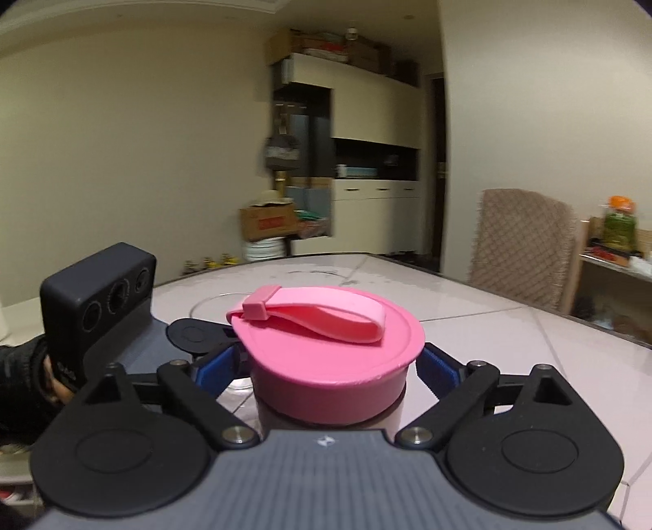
Going by depth from the camera, is the pink cap near (330,367) the nearer one relative to point (351,203)? (Y/N)
Y.
is point (148,294) more distant from the lens than point (557,126)
(Y/N)
N.
How far is point (302,88) from me, looking through this camera?
2.060 m.
point (270,212) further from lens than point (513,103)
(Y/N)
Y.
What's the camera depth reading for point (133,391)?
0.070 m.
Point (513,103) and the pink cap near (330,367): distance?
1.398 m.
How far is it from point (351,203) over to point (148,294)?
2.469 m.
